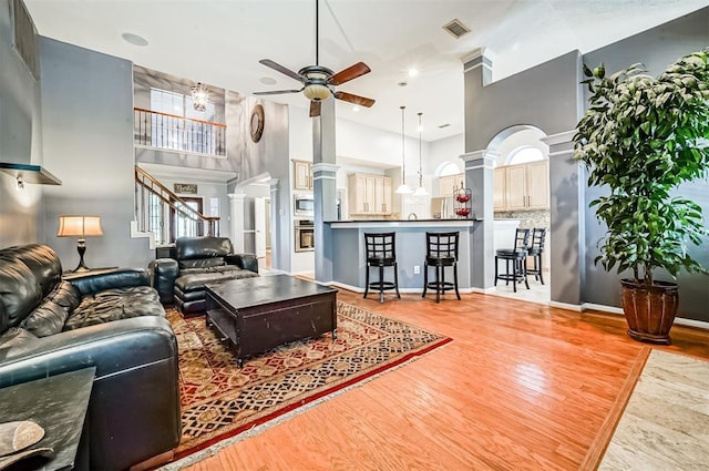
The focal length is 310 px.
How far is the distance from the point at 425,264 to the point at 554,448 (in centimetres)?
303

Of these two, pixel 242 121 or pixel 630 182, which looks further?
pixel 242 121

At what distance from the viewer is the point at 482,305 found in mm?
4191

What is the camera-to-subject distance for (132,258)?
15.4 ft

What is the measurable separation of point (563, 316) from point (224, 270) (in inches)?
173

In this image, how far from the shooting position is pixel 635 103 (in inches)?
104

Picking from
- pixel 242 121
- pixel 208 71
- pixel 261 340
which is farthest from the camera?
pixel 242 121

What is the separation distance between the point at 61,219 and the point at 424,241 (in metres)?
4.64

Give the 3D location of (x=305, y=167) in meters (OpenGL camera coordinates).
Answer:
(-1.09, 1.49, -6.84)

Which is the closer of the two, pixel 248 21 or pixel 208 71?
pixel 248 21

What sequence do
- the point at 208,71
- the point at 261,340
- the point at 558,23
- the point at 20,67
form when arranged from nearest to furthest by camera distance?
the point at 261,340
the point at 20,67
the point at 558,23
the point at 208,71

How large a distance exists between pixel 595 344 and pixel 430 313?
5.34ft

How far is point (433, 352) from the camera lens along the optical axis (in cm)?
268

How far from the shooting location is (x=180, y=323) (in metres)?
3.54

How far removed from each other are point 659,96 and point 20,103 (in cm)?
596

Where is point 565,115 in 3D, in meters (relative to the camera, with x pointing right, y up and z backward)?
(2.68, 1.52, -3.93)

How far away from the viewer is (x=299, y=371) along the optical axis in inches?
92.1

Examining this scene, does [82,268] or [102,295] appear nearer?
[102,295]

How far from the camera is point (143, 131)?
308 inches

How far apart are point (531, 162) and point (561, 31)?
3.25 metres

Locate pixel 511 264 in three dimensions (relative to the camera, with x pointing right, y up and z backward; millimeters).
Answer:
(3060, -562, -6043)

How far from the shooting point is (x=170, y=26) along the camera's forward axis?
152 inches

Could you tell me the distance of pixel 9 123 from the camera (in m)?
2.89
